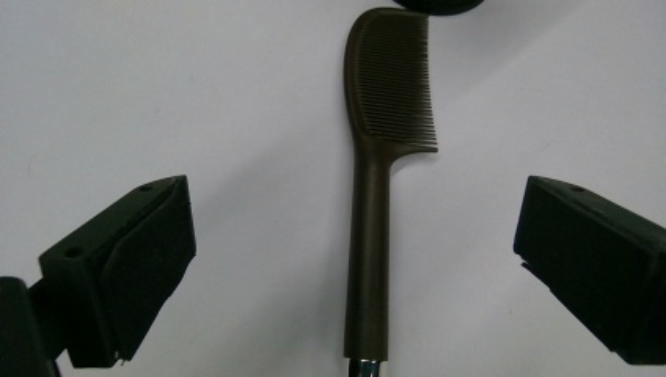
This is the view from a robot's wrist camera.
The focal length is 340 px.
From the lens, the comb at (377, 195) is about 16.7 cm away.
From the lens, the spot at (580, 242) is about 7.4 cm away.
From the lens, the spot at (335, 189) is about 18.3 cm away.
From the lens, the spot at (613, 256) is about 6.7 cm away.
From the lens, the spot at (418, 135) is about 18.7 cm away.
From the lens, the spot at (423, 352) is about 15.6 cm away.
